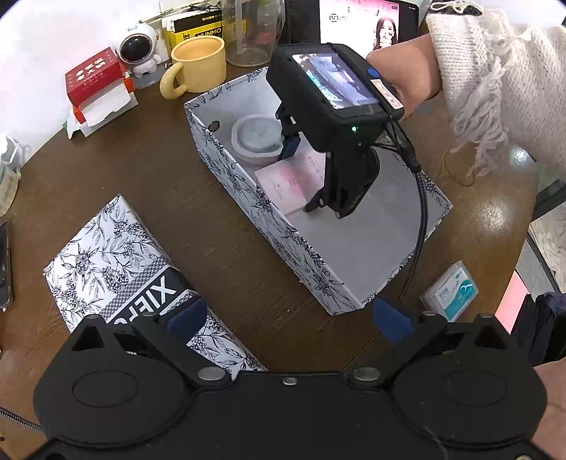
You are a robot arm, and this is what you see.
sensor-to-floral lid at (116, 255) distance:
24.7 cm
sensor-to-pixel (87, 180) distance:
31.6 cm
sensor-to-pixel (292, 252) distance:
25.1 cm
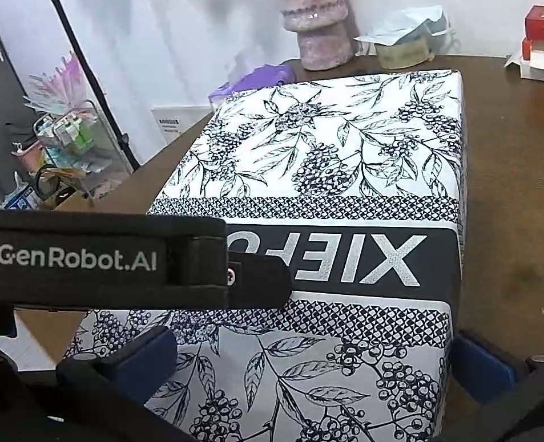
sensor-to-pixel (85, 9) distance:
137.2 cm
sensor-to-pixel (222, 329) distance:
13.8 cm
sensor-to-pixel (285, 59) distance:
96.9 cm
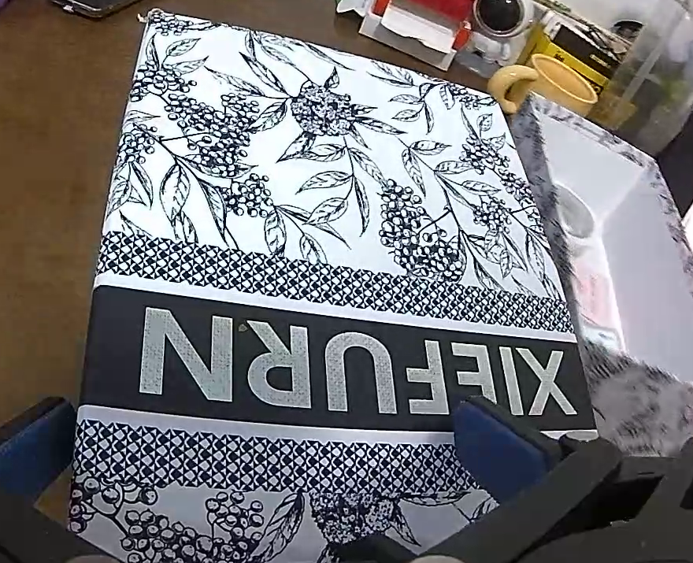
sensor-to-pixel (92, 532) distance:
10.5 cm
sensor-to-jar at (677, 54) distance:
56.4 cm
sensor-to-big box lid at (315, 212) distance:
16.6 cm
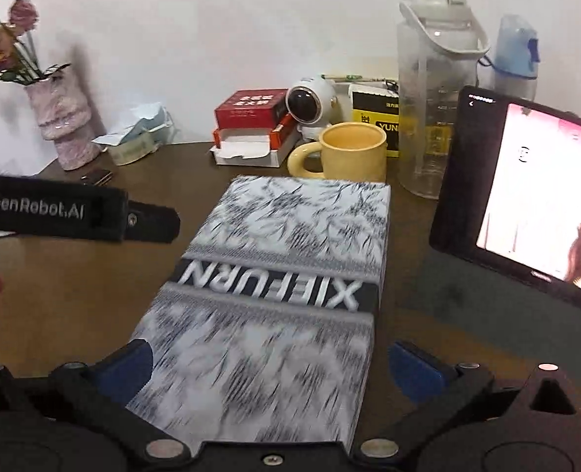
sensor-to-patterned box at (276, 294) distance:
24.5 cm
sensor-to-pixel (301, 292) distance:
24.4 cm
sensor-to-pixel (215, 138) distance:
58.5 cm
